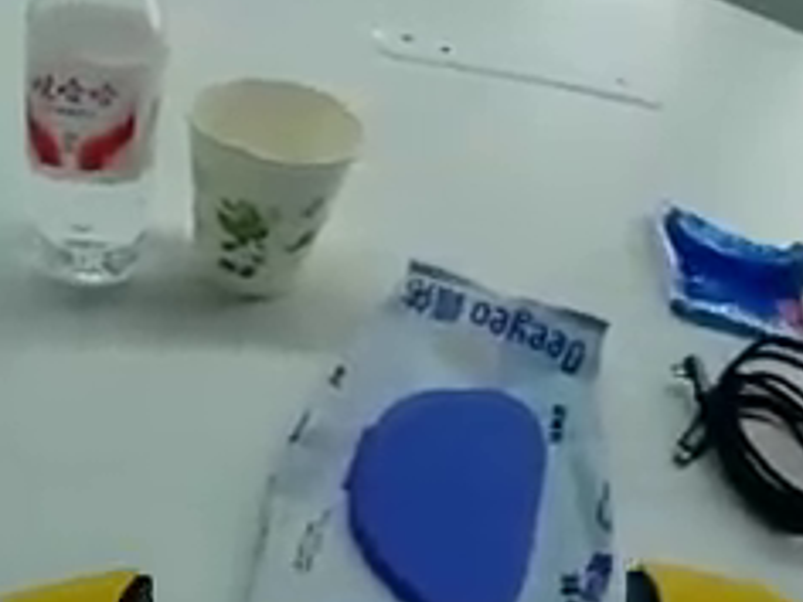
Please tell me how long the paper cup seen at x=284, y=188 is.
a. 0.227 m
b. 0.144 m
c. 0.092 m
c. 0.092 m
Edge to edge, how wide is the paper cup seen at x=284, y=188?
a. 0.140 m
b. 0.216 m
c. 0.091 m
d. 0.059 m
d. 0.059 m
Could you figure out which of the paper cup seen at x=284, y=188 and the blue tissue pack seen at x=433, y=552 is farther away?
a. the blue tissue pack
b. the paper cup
b. the paper cup
